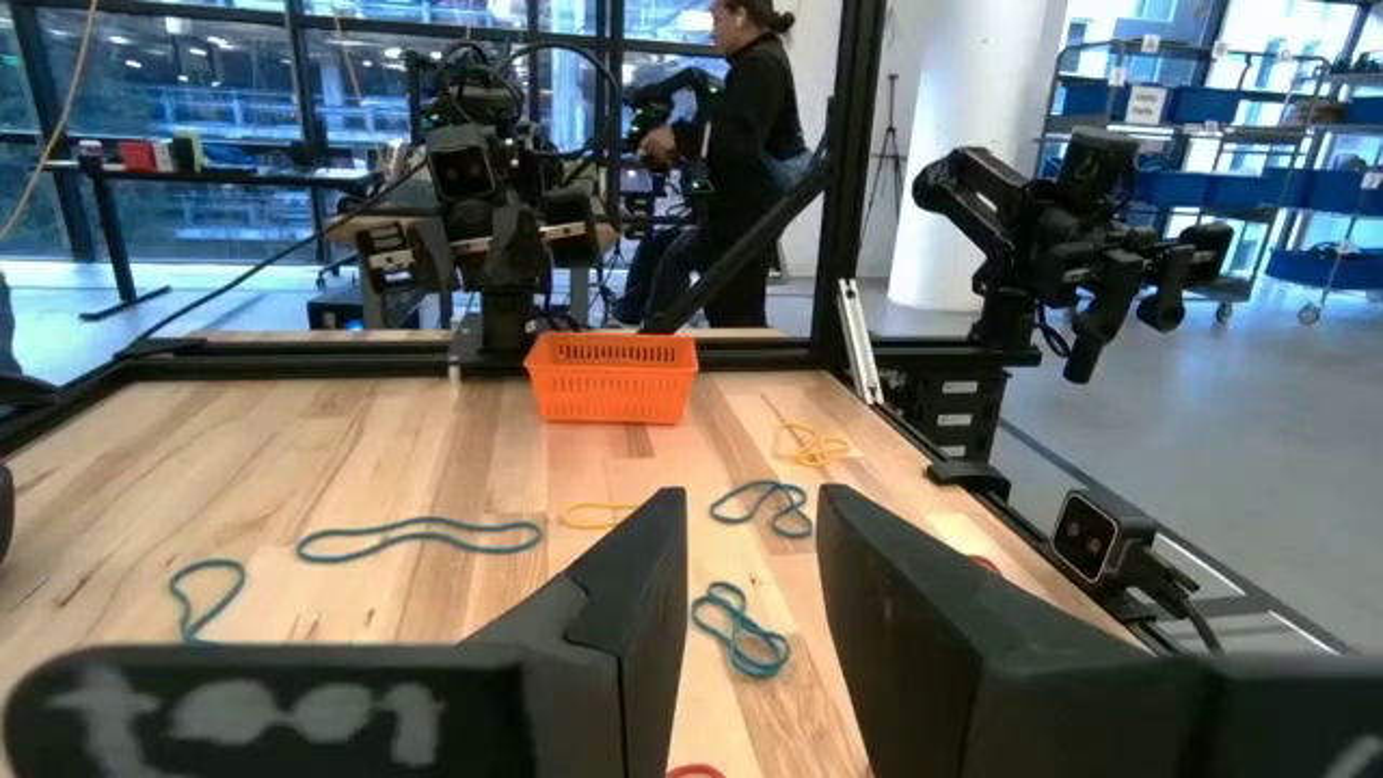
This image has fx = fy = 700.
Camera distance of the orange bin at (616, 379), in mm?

621

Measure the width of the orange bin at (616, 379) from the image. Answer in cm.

14.2

